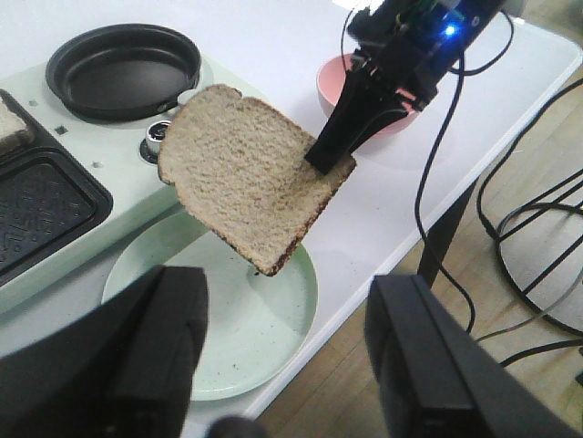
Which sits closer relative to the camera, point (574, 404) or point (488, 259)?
point (574, 404)

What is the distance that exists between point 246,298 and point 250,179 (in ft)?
0.44

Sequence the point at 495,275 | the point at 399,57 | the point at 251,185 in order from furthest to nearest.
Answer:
1. the point at 495,275
2. the point at 251,185
3. the point at 399,57

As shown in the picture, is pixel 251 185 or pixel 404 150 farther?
pixel 404 150

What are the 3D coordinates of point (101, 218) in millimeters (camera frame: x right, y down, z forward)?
(-164, 17, 386)

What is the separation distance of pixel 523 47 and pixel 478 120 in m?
0.21

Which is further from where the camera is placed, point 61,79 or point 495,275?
point 495,275

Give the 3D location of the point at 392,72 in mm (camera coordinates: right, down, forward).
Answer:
(59, -74, 263)

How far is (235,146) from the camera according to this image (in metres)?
0.33

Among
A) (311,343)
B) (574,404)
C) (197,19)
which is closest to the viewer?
(311,343)

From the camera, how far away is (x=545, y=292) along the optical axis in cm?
138.2

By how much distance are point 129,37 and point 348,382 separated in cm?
94.3

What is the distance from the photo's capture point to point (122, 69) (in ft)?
1.76

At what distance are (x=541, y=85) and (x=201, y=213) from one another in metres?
0.56

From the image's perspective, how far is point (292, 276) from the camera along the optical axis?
0.42 metres

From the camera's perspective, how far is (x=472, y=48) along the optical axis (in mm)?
700

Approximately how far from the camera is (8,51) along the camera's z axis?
64.2 cm

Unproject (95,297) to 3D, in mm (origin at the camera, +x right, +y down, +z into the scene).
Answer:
(-176, 88, 402)

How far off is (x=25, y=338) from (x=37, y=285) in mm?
51

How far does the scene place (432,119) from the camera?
1.924 ft

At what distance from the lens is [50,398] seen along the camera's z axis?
6.3 centimetres

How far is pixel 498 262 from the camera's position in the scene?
1441 mm

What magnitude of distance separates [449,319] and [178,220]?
376 mm
